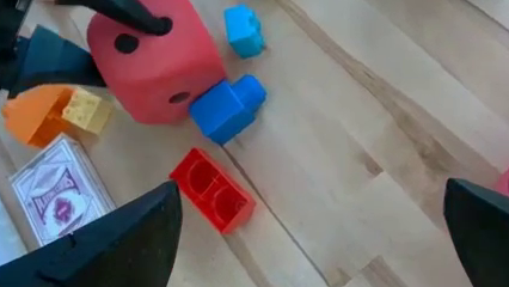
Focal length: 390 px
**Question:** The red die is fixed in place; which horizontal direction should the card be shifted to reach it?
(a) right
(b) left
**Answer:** (a)

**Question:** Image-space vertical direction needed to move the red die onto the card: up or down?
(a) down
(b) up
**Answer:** (a)

